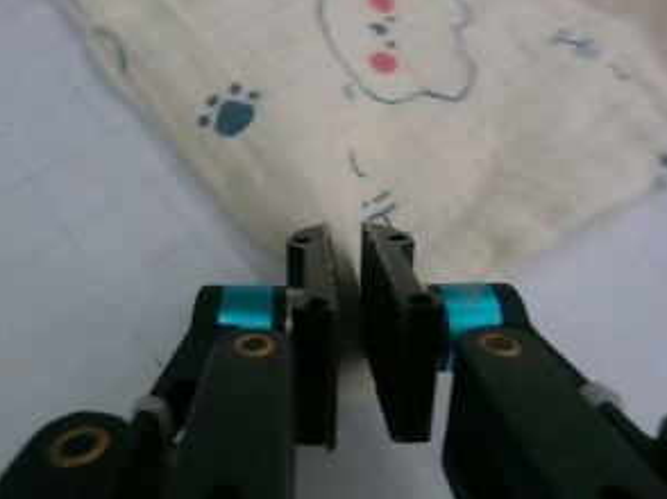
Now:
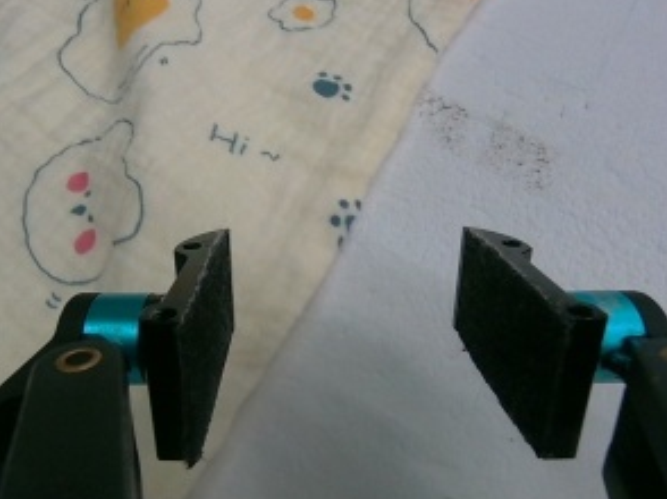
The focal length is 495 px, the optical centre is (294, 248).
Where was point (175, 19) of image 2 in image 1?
out of view
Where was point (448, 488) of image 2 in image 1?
out of view
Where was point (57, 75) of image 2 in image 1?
out of view
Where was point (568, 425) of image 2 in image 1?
on the gripper
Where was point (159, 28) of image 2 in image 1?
out of view
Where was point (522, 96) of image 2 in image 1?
out of view
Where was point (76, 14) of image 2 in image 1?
out of view
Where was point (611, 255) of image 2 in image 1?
out of view
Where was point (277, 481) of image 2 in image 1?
out of view
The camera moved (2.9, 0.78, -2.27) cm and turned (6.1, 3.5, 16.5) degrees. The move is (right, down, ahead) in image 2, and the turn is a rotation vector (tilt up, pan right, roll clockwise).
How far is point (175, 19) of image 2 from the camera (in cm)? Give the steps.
In image 1: out of view, so can't triangulate
Estimated depth ≈ 20.8 cm
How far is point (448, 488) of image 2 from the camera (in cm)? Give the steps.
In image 1: out of view, so can't triangulate
Estimated depth ≈ 10.9 cm
